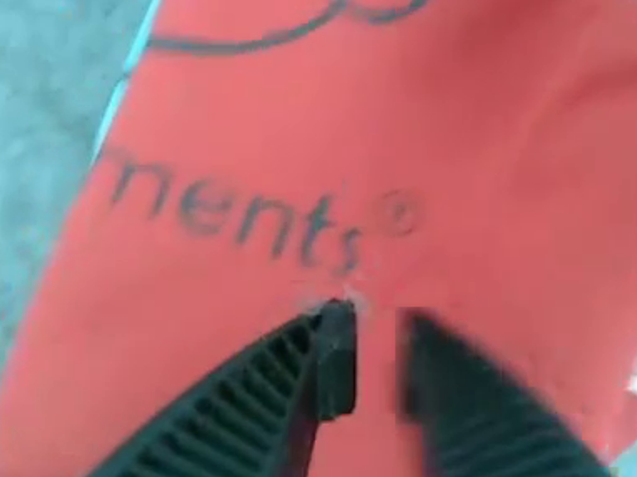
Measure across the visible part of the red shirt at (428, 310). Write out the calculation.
Actual size ≈ 14.0 cm
Opposite edges: (90, 175), (627, 390)
Apparent size = √((627 - 90)² + (390 - 175)²) = 578 px
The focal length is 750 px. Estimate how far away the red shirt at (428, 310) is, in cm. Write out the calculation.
Distance = focal length · actual size / apparent size = 750 · 14.0 / 578 = 18.2 cm
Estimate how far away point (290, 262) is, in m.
0.18
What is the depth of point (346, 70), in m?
0.18
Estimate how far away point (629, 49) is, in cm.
18.6
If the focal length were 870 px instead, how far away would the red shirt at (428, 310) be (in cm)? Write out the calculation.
Distance = focal length · actual size / apparent size = 870 · 14.0 / 578 = 21.1 cm
